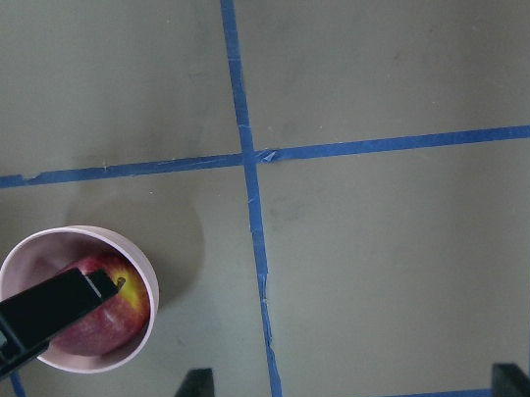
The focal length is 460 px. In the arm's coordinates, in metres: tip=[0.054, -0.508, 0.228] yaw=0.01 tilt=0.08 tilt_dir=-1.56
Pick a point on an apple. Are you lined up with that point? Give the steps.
Apple: at (119, 310)
Spot straight below the gripper: (332, 232)
Error right in the image: about -0.157 m
Error up in the image: about -0.040 m
Image right, in the arm's axes = (cos(yaw), sin(yaw)) = (cos(0.01), sin(0.01)) = (1.000, 0.010)
Image up, in the arm's axes = (-sin(yaw), cos(yaw)) = (-0.010, 1.000)
Move = error right * image right + error up * image up = -0.157 * (1.000, 0.010) + (-0.040) * (-0.010, 1.000) = (-0.157, -0.042) m
New position = tip + move = (0.054, -0.508) + (-0.157, -0.042) = (-0.103, -0.550) m
Distance to move = sqrt((-0.157)^2 + (-0.042)^2) = 0.163 m
Lined up (within 0.02 m)? 0.163 >= 0.02, so no
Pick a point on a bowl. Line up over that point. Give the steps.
Bowl: at (29, 247)
Spot straight below the gripper: (332, 232)
Error right in the image: about -0.230 m
Error up in the image: about 0.003 m
Image right, in the arm's axes = (cos(yaw), sin(yaw)) = (cos(0.01), sin(0.01)) = (1.000, 0.010)
Image up, in the arm's axes = (-sin(yaw), cos(yaw)) = (-0.010, 1.000)
Move = error right * image right + error up * image up = -0.230 * (1.000, 0.010) + 0.003 * (-0.010, 1.000) = (-0.230, 0.001) m
New position = tip + move = (0.054, -0.508) + (-0.230, 0.001) = (-0.176, -0.507) m
Distance to move = sqrt((-0.230)^2 + 0.001^2) = 0.230 m
Lined up to begin with (within 0.02 m)? 0.230 >= 0.02, so no
